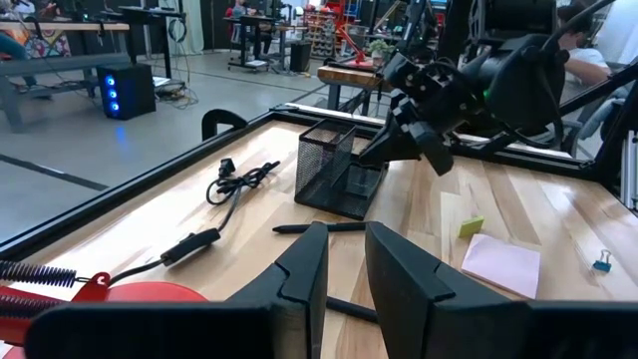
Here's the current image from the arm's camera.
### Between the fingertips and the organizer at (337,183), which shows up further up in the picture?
The organizer at (337,183)

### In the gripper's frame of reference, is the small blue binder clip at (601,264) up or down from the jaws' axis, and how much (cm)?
Down: 16.4 cm

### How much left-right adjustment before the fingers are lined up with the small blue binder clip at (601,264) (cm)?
Right: 32.0 cm

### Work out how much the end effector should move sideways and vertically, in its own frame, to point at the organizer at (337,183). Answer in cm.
Right: 1.3 cm / down: 11.8 cm

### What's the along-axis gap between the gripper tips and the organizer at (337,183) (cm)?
37.7 cm

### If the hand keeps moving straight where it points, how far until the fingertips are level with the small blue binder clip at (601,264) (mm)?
227 mm

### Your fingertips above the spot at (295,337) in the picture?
Yes

